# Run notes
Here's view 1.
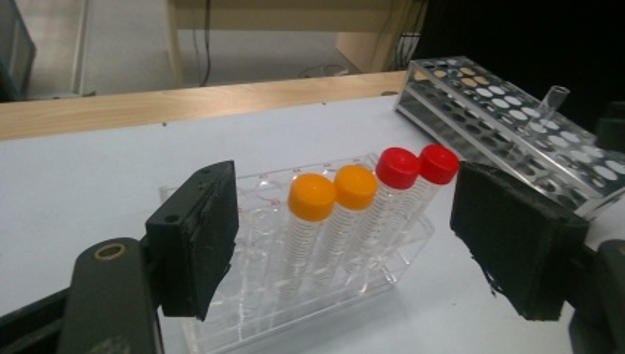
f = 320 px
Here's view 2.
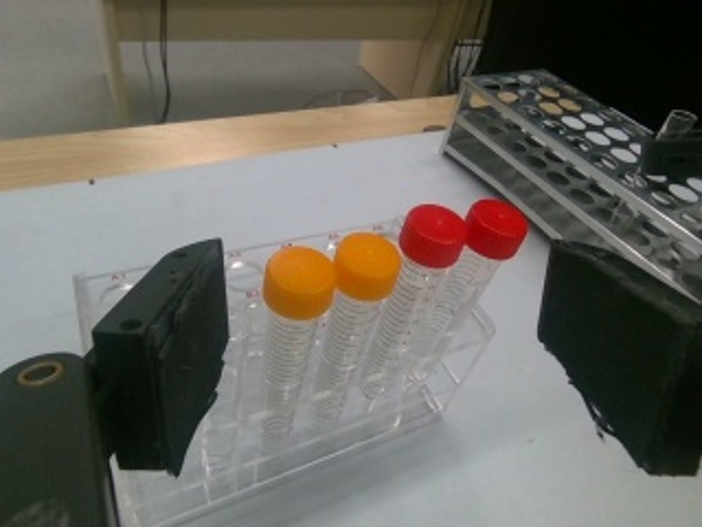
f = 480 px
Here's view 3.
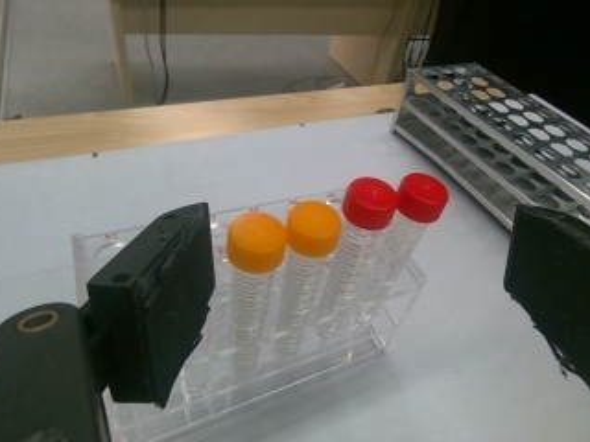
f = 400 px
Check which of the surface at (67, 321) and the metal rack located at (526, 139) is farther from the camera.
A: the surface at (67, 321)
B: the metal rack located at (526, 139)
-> B
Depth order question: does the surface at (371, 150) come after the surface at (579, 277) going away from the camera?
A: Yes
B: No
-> A
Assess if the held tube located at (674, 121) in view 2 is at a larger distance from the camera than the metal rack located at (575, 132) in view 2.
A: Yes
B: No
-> B
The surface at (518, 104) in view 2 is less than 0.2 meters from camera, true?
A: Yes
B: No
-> B
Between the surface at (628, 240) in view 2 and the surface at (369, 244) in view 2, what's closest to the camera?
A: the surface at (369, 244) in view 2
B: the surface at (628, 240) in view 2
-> A
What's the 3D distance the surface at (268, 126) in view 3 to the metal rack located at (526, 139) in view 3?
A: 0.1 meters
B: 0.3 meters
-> B
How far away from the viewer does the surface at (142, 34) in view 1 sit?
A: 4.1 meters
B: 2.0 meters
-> B
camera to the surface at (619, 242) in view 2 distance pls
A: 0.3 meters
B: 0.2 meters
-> A
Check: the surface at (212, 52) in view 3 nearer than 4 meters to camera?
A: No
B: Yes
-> B
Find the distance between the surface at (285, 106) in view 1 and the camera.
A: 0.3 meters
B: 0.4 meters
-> B
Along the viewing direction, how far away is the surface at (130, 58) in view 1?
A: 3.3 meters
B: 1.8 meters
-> B
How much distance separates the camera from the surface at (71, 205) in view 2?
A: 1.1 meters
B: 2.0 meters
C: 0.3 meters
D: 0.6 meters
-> C
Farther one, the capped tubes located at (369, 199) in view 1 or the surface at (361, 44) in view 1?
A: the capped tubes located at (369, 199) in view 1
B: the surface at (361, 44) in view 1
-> B
